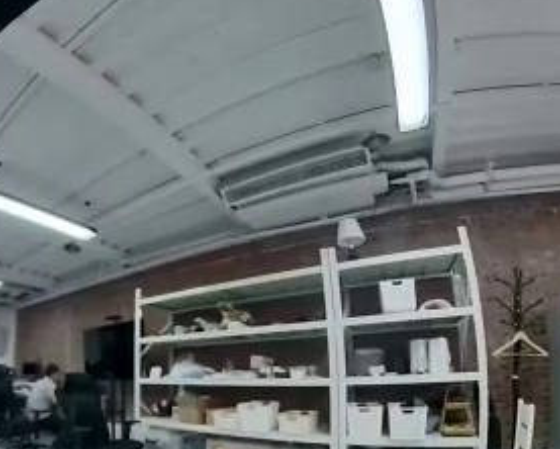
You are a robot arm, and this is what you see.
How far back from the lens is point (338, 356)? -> Point (338, 356) sits about 208 centimeters away.
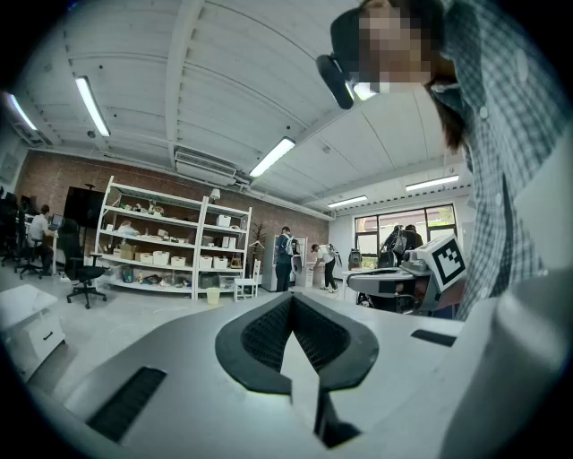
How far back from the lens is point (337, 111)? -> Point (337, 111) sits about 134 centimeters away.
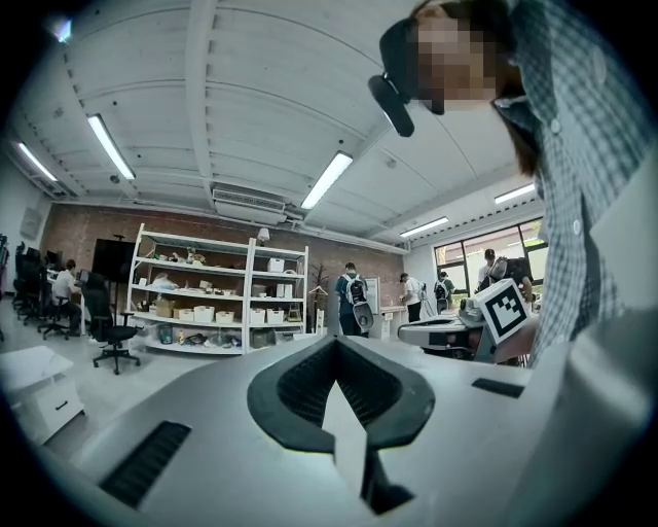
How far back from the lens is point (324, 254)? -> Point (324, 254) sits about 374 centimeters away.
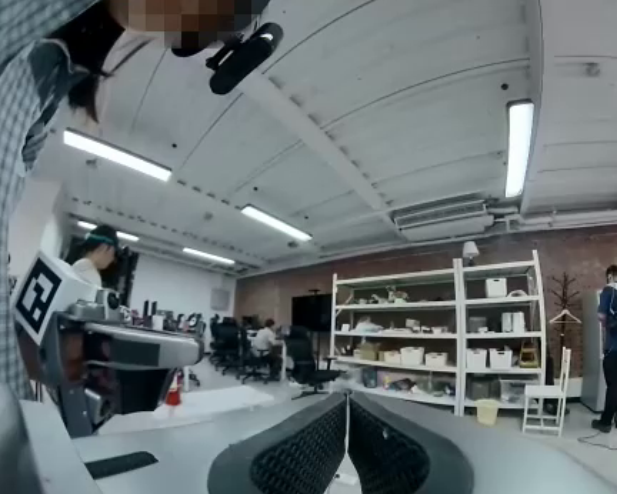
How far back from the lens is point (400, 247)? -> Point (400, 247) sits about 358 centimeters away.
